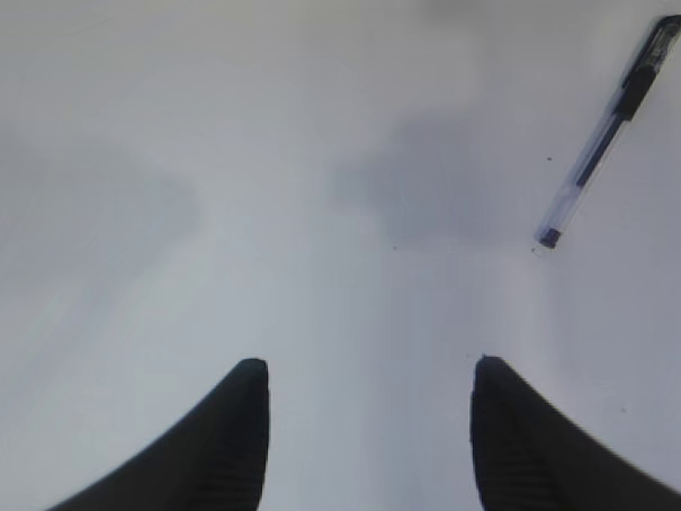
The gripper needs to line up with the black cap seen at (656, 51); what side-to-side move does that take?
(1) right 16 cm
(2) left 16 cm
(1)
what's the forward distance to the black cap seen at (656, 51) from the fingertips along the gripper's axis
(1) 35 cm
(2) 23 cm
(2)
